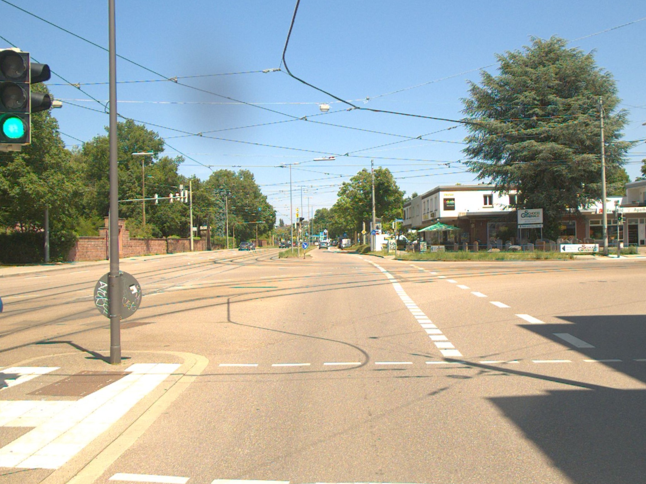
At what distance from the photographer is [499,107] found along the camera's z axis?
5998cm

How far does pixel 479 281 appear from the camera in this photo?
23.7m

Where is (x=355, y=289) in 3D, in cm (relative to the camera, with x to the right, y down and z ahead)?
(102, 141, 2089)

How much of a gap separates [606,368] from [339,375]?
3.20 m

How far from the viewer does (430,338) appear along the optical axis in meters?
10.3

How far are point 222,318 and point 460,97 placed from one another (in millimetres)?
52279

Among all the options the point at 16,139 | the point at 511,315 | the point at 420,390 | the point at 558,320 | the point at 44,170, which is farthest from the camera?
the point at 44,170

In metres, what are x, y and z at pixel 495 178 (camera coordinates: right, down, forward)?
(15.68, -5.48, 60.30)

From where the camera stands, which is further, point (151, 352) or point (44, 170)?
point (44, 170)

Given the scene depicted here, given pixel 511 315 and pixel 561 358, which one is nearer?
pixel 561 358

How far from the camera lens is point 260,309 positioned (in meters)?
15.1

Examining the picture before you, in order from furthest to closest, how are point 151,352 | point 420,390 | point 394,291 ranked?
point 394,291
point 151,352
point 420,390

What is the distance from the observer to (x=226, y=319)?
43.5ft

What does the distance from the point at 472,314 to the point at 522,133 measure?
46252mm

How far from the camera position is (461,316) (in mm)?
13166

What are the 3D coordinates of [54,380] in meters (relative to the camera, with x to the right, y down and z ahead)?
(-2.98, 1.47, 7.49)

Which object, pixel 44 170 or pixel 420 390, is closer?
pixel 420 390

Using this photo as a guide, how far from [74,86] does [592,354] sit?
14.2m

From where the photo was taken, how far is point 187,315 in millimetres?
14019

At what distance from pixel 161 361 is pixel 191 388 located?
5.10ft

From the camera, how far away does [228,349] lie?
9643 millimetres

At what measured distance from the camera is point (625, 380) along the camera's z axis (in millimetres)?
7147

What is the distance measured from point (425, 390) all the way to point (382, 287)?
14.6m
